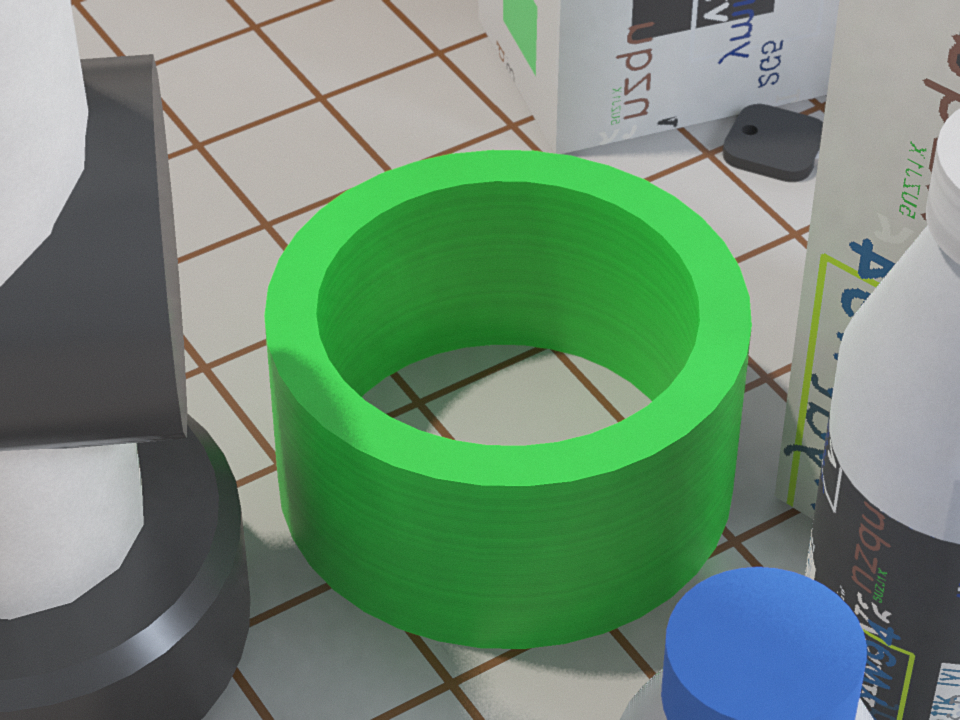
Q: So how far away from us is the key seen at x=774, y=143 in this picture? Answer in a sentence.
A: The key seen at x=774, y=143 has a depth from the camera of 58.6 centimetres.
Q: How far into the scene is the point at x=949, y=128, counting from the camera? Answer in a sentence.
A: The z-distance from the camera to the point at x=949, y=128 is 36.2 centimetres.
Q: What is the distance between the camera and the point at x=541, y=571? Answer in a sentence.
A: From the viewpoint of this photo, the point at x=541, y=571 is 46.5 centimetres away.
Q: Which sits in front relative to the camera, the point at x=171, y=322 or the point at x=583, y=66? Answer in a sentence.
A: When the point at x=171, y=322 and the point at x=583, y=66 are compared by distance to the camera, the closer is the point at x=171, y=322.
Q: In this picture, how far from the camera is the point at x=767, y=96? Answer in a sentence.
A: The estimated depth of the point at x=767, y=96 from the camera is 59.7 centimetres.
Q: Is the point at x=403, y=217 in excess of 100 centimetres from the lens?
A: no
